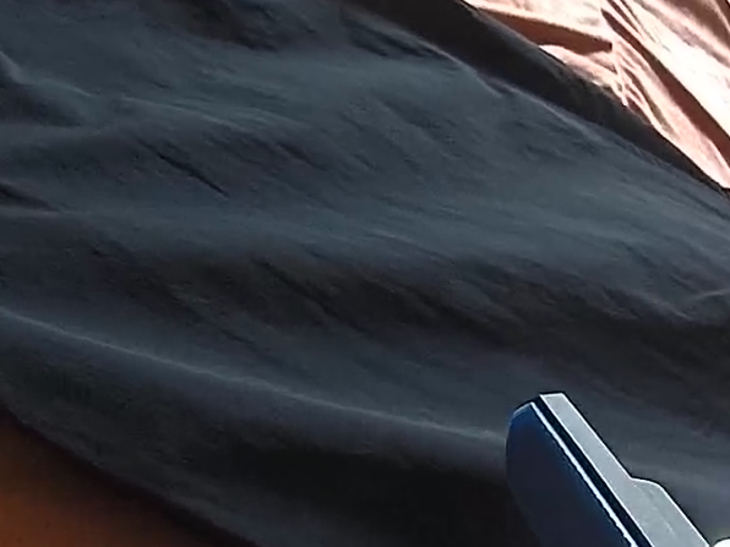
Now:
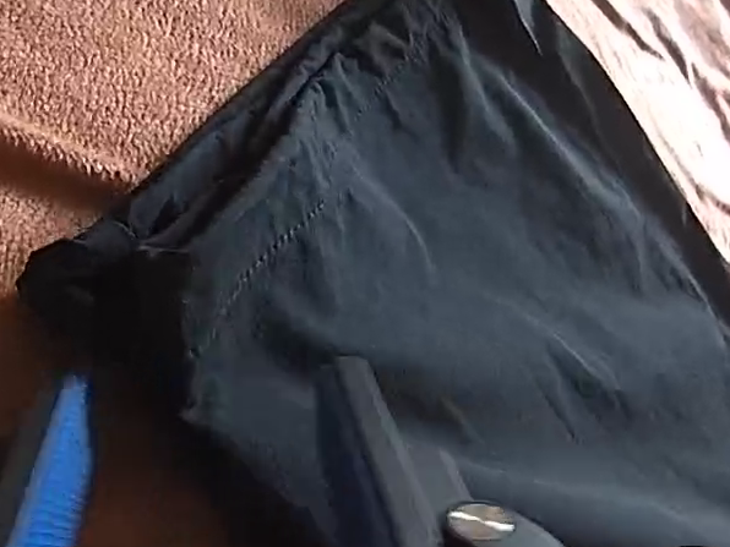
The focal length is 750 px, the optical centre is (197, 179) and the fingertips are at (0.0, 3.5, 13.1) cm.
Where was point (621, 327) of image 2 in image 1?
[298, 93]
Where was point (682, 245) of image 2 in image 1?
[406, 18]
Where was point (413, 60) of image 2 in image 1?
out of view
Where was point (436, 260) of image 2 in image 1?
[26, 73]
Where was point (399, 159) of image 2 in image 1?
out of view
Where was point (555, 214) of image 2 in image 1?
[188, 22]
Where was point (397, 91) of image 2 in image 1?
out of view
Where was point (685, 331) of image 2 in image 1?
[410, 86]
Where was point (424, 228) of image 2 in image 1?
[16, 55]
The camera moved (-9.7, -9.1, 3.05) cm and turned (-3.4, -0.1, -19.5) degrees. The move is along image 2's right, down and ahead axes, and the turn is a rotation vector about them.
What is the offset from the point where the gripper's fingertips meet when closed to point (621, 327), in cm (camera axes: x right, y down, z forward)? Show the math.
Same point in image 1: (298, 93)
Lens distortion: too large to triangulate
Depth ≈ 22.2 cm
Right of the camera ≈ 14.4 cm
Down from the camera ≈ 5.0 cm
Offset = (right, down, depth) - fingertips = (14.4, 5.0, 22.2) - (0.0, 3.5, 13.1) = (14.4, 1.5, 9.1) cm
Between the fingers? no
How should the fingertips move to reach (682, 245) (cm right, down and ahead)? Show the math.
Same point in image 1: (406, 18)
Lens distortion: too large to triangulate
Depth ≈ 25.9 cm
Right of the camera ≈ 19.8 cm
Down from the camera ≈ 2.7 cm
Offset = (right, down, depth) - fingertips = (19.8, 2.7, 25.9) - (0.0, 3.5, 13.1) = (19.8, -0.8, 12.8) cm
Between the fingers? no
